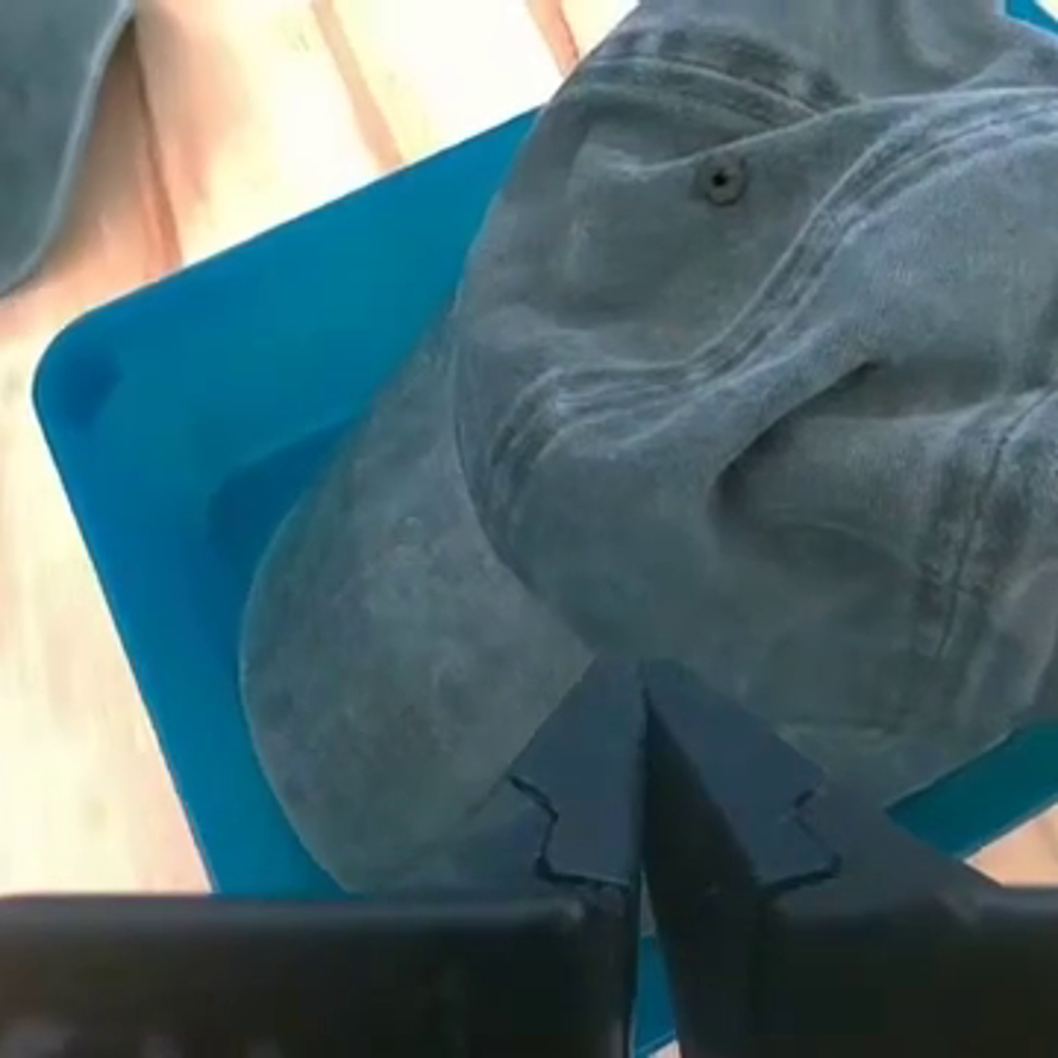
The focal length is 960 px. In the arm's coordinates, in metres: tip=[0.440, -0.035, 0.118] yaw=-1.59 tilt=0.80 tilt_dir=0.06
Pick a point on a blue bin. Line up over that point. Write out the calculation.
Blue bin: pixel (151, 501)
Where the gripper would land: (642, 846)
Offset right in the picture ≈ -0.118 m
Offset up in the picture ≈ 0.078 m
Picture right, in the arm's axes = (cos(yaw), sin(yaw)) = (cos(-1.59), sin(-1.59)) = (-0.019, -1.000)
Picture up, in the arm's axes = (-sin(yaw), cos(yaw)) = (1.000, -0.019)
Move = offset right · picture right + offset up · picture up = -0.118 · (-0.019, -1.000) + 0.078 · (1.000, -0.019) = (0.080, 0.117) m
Target = tip + move = (0.440, -0.035) + (0.080, 0.117) = (0.520, 0.082) m
Distance to move = √(0.080² + 0.117²) = 0.142 m
Lined up before moving (within 0.02 m)? 0.142 ≥ 0.02, so no
